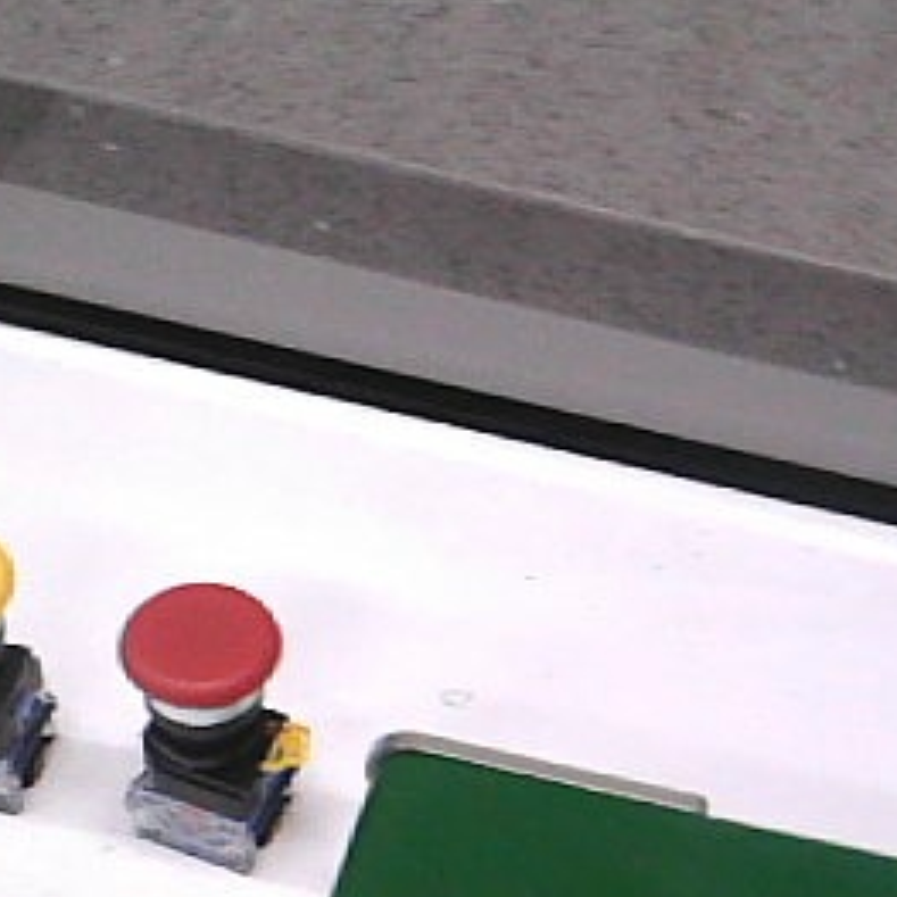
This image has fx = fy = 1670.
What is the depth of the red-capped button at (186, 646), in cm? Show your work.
Actual size ≈ 3.7 cm
Edge pixels: (121, 646), (281, 646)
Size in the image = 281 − 121 = 160 px
Distance = focal length × actual size / size in the image = 1670 × 3.7 / 160 = 38.6 cm
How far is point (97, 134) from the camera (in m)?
0.52
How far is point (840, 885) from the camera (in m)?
0.38
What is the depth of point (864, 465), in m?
0.56
